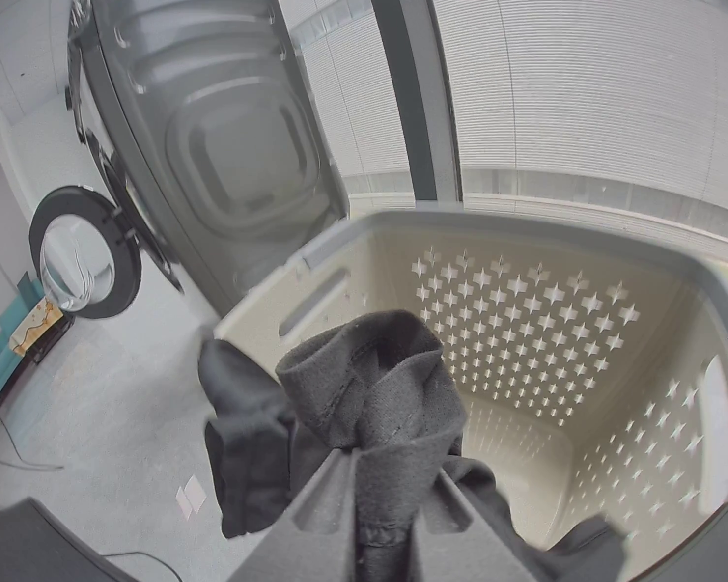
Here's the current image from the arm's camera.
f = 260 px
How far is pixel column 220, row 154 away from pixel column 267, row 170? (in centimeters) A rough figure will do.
10 centimeters

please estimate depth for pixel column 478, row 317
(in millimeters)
301 millimeters

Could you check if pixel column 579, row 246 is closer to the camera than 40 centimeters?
Yes

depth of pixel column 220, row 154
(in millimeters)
359 millimeters

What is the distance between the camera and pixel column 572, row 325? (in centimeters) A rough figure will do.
22 centimeters

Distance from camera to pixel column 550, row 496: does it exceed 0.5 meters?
No

